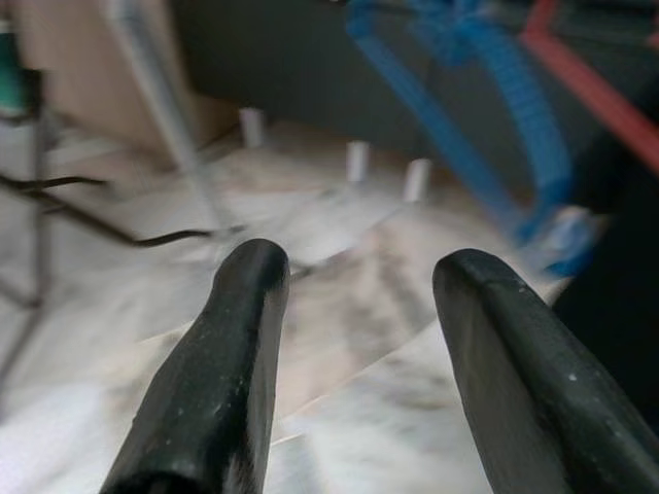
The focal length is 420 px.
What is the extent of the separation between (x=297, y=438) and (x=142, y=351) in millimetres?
380

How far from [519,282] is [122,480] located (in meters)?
0.078

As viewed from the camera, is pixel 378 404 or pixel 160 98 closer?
pixel 160 98

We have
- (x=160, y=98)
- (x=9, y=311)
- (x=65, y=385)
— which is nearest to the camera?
(x=160, y=98)

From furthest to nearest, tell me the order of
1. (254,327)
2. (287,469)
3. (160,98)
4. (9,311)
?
(9,311) → (287,469) → (160,98) → (254,327)

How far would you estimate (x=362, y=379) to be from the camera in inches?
33.36

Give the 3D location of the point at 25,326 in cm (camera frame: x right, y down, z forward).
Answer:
(-59.1, 16.3, 78.2)

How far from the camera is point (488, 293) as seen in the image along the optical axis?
77mm

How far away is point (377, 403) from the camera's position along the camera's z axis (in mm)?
816

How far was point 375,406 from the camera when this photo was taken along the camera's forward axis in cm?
81.3

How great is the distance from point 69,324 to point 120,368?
179 mm

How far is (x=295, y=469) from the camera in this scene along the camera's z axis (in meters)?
0.733

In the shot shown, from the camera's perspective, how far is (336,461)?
744 millimetres

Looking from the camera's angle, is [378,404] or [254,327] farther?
[378,404]

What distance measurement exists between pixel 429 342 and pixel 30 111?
861mm

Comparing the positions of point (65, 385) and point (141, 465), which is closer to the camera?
point (141, 465)

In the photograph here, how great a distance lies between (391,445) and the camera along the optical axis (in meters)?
0.767

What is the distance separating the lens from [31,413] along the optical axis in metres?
0.801

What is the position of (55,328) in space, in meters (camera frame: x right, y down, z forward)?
(-0.622, 0.194, 0.911)

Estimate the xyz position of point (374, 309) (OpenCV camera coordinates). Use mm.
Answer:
(89, 155, 957)

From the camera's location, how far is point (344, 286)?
3.275ft

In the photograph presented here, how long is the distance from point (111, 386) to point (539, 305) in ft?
3.107

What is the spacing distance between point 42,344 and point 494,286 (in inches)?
42.02
